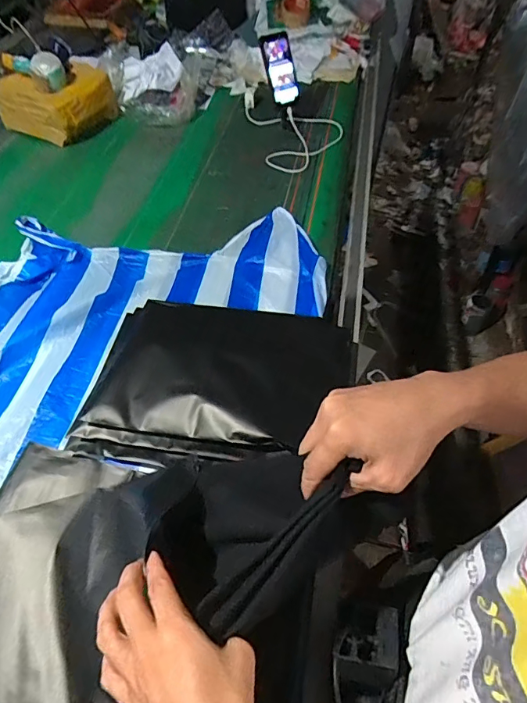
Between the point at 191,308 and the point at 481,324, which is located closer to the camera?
the point at 191,308

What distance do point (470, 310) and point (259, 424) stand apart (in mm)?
1489

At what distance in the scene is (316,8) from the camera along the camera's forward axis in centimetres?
131.6

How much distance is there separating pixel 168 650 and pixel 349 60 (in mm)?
1546

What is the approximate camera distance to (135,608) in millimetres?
328

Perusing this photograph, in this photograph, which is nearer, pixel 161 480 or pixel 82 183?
pixel 161 480

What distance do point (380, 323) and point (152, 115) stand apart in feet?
3.834

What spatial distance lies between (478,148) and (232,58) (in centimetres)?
158.1

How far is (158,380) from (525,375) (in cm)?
44.1

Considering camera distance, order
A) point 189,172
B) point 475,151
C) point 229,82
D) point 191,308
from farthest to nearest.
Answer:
point 475,151 > point 229,82 > point 189,172 > point 191,308

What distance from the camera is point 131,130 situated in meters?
1.123

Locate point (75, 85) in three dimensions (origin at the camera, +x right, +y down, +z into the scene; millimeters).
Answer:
(-472, -669, 1117)

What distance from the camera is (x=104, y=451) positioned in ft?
1.969

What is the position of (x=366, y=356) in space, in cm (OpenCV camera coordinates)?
(41.4, 2.1, 179.0)

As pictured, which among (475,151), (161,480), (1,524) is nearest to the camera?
(161,480)

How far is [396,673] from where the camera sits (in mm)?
402

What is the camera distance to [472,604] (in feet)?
1.116

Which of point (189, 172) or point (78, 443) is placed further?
point (189, 172)

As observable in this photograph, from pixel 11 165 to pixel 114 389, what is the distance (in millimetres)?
756

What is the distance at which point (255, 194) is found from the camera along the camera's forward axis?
100.7cm

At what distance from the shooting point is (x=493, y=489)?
1.018 meters

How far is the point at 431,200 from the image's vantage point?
2.369 metres

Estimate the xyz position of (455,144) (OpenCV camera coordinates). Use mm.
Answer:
(1052, -1137, 2437)
